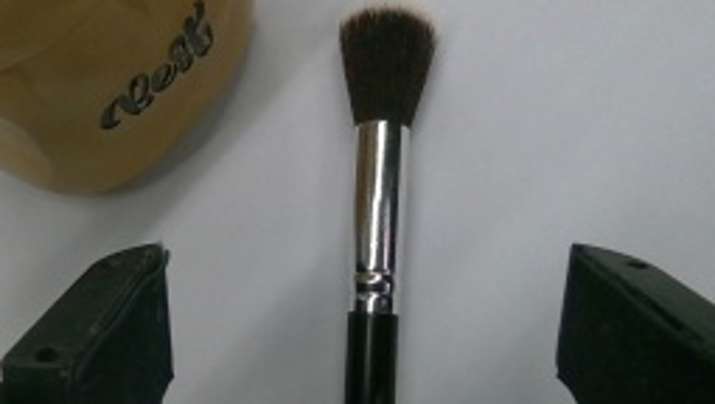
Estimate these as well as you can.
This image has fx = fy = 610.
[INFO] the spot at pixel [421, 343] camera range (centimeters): 14.6
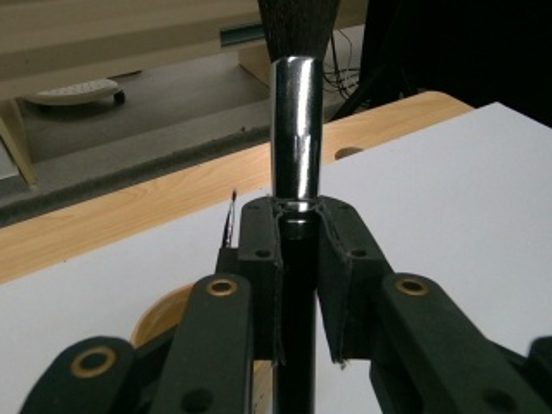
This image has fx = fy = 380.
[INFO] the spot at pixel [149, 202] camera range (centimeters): 40.7
